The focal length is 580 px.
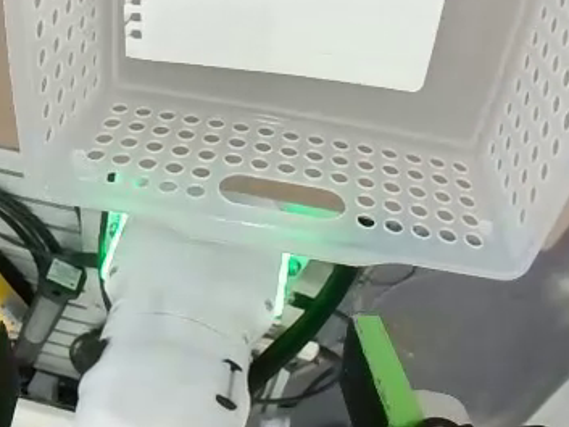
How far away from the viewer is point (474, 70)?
0.844 ft

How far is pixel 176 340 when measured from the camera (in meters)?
0.367

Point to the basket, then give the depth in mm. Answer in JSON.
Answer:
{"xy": [276, 190], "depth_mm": 252}

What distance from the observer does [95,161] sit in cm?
24.2

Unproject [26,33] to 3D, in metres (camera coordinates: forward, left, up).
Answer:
(0.186, 0.090, 0.064)

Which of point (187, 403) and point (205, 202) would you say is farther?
point (187, 403)

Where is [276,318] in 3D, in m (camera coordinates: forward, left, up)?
(0.446, 0.006, -0.080)

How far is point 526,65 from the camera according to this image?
239mm

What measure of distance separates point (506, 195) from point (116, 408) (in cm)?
24.4

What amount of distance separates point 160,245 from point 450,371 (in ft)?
5.478

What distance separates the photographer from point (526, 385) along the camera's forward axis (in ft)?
6.225

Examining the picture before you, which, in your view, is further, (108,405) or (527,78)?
(108,405)

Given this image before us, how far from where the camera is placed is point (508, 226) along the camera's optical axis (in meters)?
0.245

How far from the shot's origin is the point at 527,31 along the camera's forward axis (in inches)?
9.33

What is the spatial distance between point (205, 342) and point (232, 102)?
0.170 metres

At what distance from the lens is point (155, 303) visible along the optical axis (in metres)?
0.385

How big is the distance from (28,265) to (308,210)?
446 millimetres

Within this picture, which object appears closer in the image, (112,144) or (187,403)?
(112,144)
